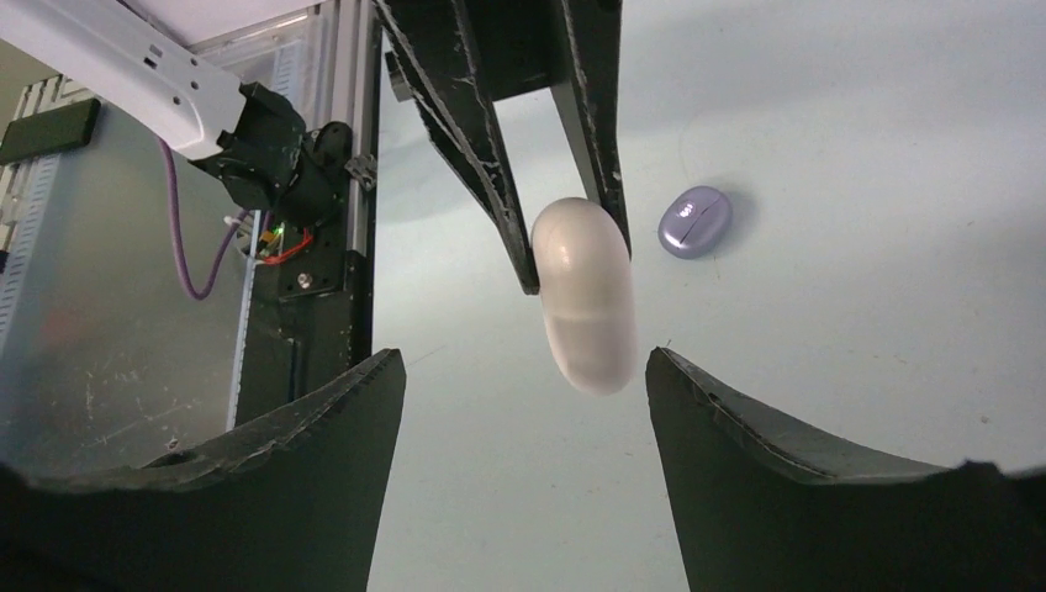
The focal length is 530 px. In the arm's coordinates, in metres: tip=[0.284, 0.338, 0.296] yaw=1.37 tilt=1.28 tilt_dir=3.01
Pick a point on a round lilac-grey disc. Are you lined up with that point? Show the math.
Round lilac-grey disc: pixel (695, 221)
Spot straight below the gripper: (611, 457)
Offset right in the picture ≈ 0.079 m
Offset up in the picture ≈ 0.177 m
Picture right, in the arm's axes = (cos(yaw), sin(yaw)) = (cos(1.37), sin(1.37)) = (0.199, 0.980)
Picture up, in the arm's axes = (-sin(yaw), cos(yaw)) = (-0.980, 0.199)
Move = offset right · picture right + offset up · picture up = 0.079 · (0.199, 0.980) + 0.177 · (-0.980, 0.199) = (-0.158, 0.113) m
Target = tip + move = (0.284, 0.338) + (-0.158, 0.113) = (0.126, 0.451) m
Distance to move = √((-0.158)² + 0.113²) = 0.194 m
Lined up (within 0.02 m)? 0.194 ≥ 0.02, so no
